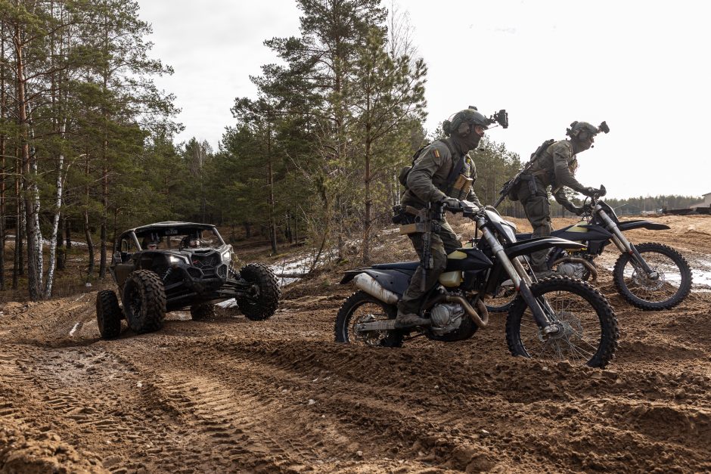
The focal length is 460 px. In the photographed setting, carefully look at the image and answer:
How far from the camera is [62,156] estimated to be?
18.0m

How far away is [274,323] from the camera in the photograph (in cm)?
792

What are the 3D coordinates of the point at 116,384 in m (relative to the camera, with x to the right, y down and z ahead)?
(-2.26, 1.40, 4.39)

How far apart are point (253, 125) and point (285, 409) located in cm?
2837

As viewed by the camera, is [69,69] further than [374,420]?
Yes

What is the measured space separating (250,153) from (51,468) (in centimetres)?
3249

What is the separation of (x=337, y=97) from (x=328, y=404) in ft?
35.1

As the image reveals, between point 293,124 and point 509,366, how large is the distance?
70.2ft

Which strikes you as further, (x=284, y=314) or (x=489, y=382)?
(x=284, y=314)

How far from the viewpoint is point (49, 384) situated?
440 centimetres

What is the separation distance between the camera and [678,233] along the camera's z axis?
16172 mm

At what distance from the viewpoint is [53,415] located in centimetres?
339

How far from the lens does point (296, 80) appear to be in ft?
73.3

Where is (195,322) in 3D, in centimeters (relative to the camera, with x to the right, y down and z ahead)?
(-289, 155, 838)

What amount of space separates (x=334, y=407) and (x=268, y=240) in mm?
43129

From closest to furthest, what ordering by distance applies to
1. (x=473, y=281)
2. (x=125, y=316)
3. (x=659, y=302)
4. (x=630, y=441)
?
(x=630, y=441), (x=473, y=281), (x=659, y=302), (x=125, y=316)

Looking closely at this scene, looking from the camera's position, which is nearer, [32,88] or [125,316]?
[125,316]

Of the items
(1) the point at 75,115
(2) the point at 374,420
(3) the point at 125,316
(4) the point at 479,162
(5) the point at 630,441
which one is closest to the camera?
(5) the point at 630,441

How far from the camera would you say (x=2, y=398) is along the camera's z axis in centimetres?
372

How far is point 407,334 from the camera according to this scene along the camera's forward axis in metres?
4.64

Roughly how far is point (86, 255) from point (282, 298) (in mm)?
34530

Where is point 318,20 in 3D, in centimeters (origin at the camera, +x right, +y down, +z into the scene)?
(-169, -997, 2133)

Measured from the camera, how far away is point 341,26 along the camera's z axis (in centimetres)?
2128
